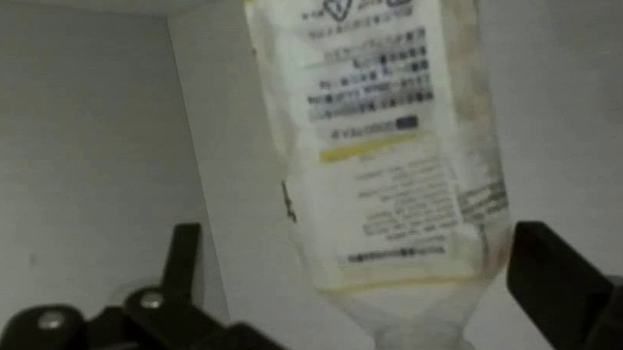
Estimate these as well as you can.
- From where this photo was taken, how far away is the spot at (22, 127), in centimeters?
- 34.1cm
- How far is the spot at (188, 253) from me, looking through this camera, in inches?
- 5.3in
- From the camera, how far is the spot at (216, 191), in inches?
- 19.1in
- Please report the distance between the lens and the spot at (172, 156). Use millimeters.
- 462mm
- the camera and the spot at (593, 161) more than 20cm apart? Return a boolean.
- true
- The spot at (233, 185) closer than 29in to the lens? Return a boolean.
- true
